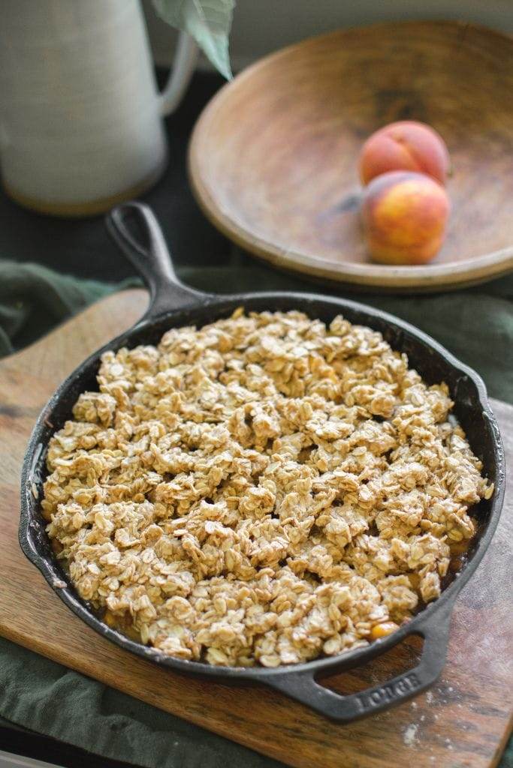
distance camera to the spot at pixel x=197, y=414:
73.9 centimeters
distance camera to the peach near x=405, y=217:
88.4 centimeters
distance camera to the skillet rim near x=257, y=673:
61.6 centimeters
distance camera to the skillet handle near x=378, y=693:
61.0 centimeters
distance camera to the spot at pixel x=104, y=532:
68.5 centimeters
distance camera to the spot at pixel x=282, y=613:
64.9 centimeters
